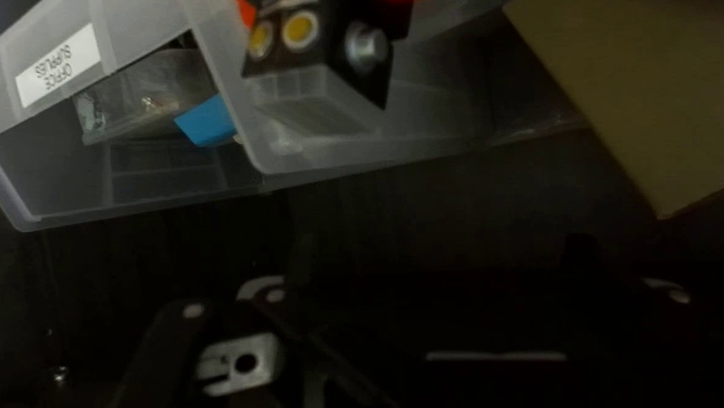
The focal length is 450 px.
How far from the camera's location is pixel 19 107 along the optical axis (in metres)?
0.261

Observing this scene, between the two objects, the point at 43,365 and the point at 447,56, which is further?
the point at 43,365

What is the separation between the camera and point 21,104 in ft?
0.855

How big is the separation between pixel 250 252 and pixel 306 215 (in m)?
0.083

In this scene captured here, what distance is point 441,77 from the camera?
0.855ft

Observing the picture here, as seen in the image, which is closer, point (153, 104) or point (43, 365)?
point (153, 104)

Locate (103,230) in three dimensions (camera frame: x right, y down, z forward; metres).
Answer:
(-0.221, 0.023, 0.383)

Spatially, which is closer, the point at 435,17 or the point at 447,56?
the point at 435,17

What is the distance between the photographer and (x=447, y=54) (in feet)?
0.890

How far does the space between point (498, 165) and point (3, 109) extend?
368mm

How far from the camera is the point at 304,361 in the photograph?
0.095 m

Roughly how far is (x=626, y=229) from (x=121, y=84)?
389mm

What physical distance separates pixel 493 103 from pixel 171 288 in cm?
33.4

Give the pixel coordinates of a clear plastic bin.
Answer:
(357,157)

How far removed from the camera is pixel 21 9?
1.107 feet

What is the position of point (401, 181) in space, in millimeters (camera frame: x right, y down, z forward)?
(41, -23, 469)

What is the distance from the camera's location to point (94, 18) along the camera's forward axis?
0.682ft

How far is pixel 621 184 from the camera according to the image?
354mm
